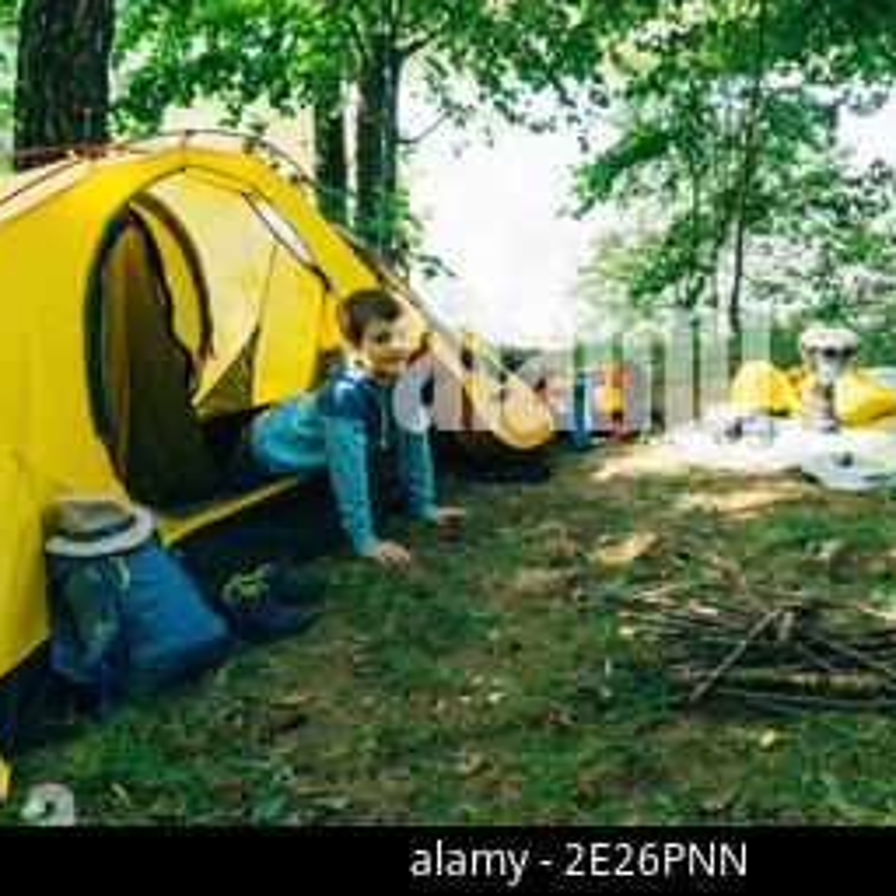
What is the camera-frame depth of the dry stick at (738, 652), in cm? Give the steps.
Edge pixels: (778, 608), (690, 700)
Actual size parallel to the image plane ≈ 40.7 cm
Apparent size = √((778 − 690)² + (700 − 608)²) = 127 px
Focal length ≈ 980 px
Distance from the camera = focal length × actual size ÷ apparent size = 980 × 40.7 ÷ 127 = 314.1 cm
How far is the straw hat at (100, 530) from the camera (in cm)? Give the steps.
Edge pixels: (44, 526), (155, 526)
Actual size parallel to the image plane ≈ 38.1 cm
Apparent size = 155 − 44 = 111 px
Distance from the camera = focal length × actual size ÷ apparent size = 980 × 38.1 ÷ 111 = 336.4 cm
